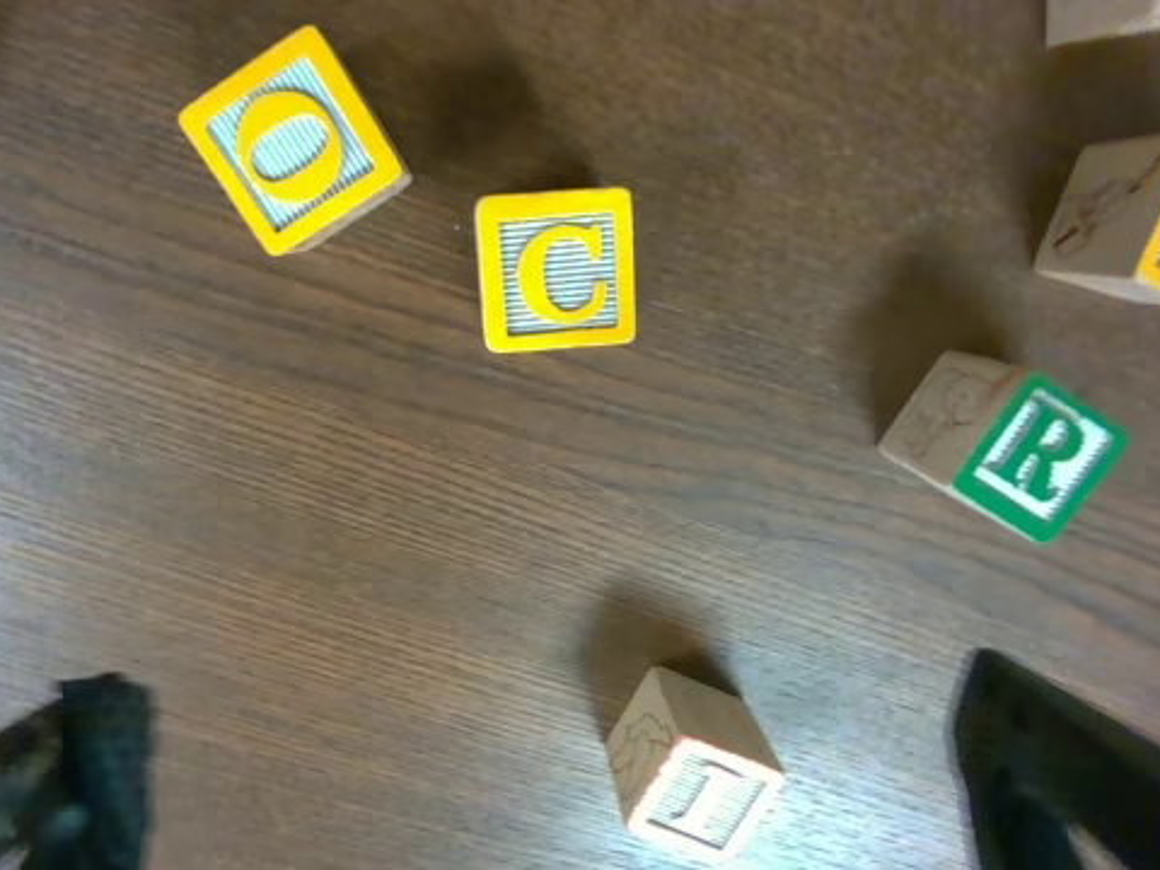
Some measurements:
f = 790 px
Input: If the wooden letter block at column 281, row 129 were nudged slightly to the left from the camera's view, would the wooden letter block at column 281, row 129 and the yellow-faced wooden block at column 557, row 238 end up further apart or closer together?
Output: Further apart.
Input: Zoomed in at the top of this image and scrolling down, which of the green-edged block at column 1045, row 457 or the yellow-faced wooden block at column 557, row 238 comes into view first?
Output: The yellow-faced wooden block.
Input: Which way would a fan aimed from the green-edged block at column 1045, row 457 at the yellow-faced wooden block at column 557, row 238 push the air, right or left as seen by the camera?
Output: Left.
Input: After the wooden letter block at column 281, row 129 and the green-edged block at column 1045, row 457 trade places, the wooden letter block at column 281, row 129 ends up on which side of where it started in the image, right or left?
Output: Right.
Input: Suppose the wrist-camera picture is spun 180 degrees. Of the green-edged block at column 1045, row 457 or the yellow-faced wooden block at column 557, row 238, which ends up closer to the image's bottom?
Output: The yellow-faced wooden block.
